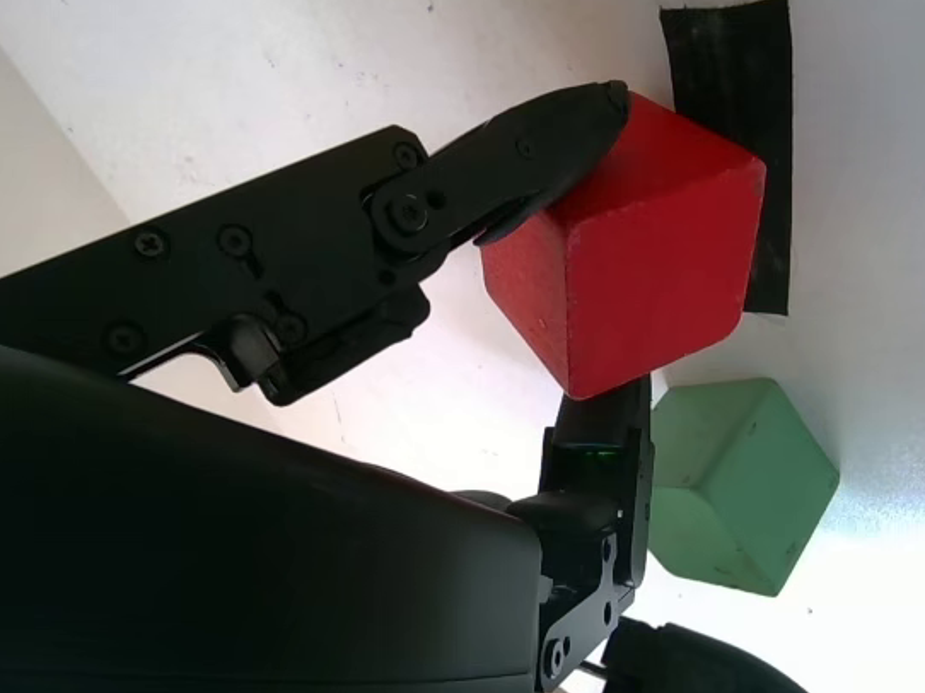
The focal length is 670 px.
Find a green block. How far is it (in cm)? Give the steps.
Position in the image: (746, 483)
Opposite edges: (741, 587), (747, 380)
Size in pixels = sqrt((747 - 741)^2 + (587 - 380)^2) = 207 px
True size ≈ 6.6 cm
Depth = focal length * true size / size in pixels = 670 * 6.6 / 207 = 21.4 cm
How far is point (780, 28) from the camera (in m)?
0.138
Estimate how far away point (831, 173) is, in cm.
15.2
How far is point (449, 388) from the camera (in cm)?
37.9
